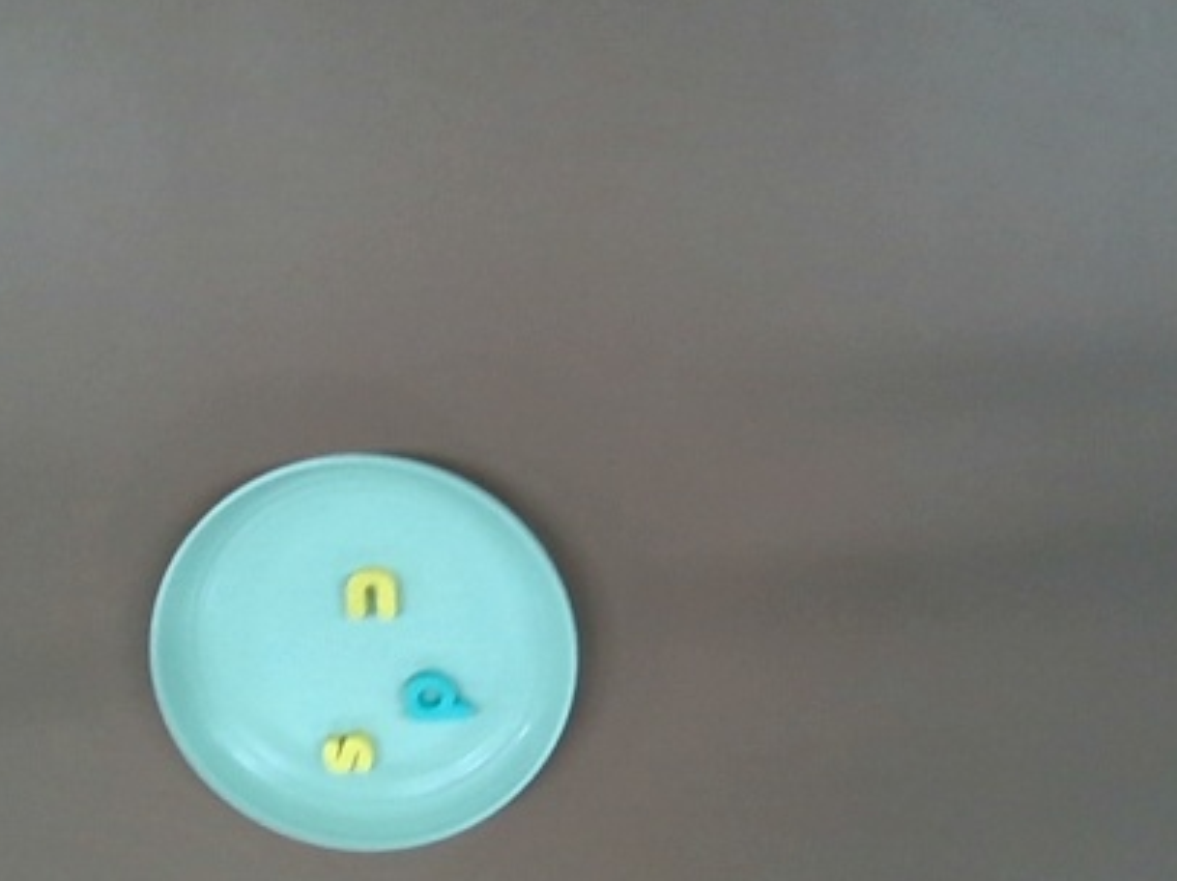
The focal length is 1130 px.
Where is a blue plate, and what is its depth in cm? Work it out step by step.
Pixel: (363, 653)
Opposite edges: (152, 653), (575, 653)
Apparent size = 575 − 152 = 423 px
Real size ≈ 19.8 cm
Depth = focal length × real size / apparent size = 1130 × 19.8 / 423 = 52.9 cm
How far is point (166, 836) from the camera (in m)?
0.582
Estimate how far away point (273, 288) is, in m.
0.495
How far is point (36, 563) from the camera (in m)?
0.538
